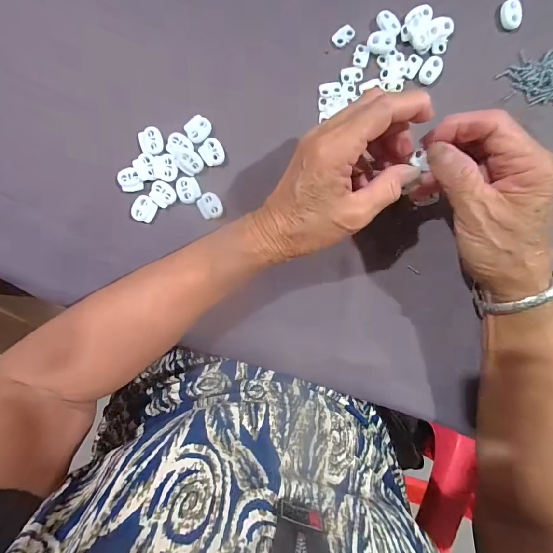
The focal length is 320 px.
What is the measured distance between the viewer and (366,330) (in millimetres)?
294

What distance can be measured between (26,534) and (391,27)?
0.41m

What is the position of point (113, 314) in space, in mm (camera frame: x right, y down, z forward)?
(-120, 28, 238)

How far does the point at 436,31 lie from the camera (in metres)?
0.26

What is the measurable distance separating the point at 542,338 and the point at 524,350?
0.01 metres

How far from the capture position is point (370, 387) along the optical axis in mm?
298

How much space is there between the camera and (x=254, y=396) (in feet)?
0.90

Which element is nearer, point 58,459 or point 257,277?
point 58,459

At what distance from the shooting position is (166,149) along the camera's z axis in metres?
0.27

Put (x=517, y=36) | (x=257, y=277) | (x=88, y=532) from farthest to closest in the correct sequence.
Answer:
(x=517, y=36), (x=257, y=277), (x=88, y=532)

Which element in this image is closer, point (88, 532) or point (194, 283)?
point (88, 532)

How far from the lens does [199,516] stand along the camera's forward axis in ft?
0.55

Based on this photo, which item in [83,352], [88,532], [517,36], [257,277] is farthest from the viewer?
[517,36]

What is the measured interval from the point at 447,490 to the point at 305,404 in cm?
20.4

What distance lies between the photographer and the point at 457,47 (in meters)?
0.57

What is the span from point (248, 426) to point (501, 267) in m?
0.21

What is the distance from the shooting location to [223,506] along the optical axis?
0.568ft

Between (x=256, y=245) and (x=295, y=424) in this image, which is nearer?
(x=256, y=245)

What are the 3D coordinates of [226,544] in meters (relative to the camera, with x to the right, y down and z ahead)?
(-0.025, 0.130, 0.157)

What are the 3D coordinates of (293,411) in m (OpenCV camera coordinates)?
(0.013, 0.108, 0.258)

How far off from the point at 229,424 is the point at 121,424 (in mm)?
140

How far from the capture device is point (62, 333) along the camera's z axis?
0.24 m

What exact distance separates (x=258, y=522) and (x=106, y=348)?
150 mm
